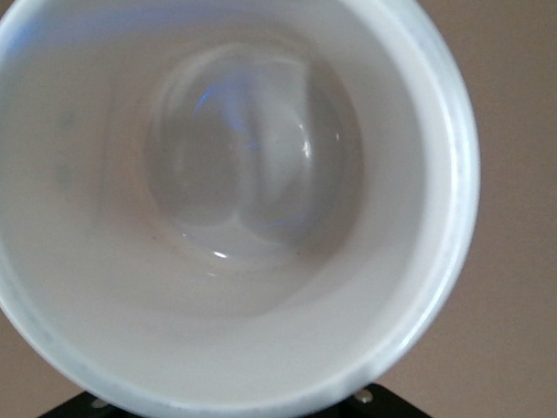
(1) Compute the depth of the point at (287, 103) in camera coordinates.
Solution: about 152 millimetres
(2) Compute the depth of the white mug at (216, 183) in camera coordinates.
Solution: about 156 millimetres
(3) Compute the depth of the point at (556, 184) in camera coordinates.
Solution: about 172 millimetres
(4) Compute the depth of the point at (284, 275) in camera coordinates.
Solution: about 147 millimetres
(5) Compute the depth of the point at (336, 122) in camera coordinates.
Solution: about 153 millimetres
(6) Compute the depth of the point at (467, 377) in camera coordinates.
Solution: about 183 millimetres
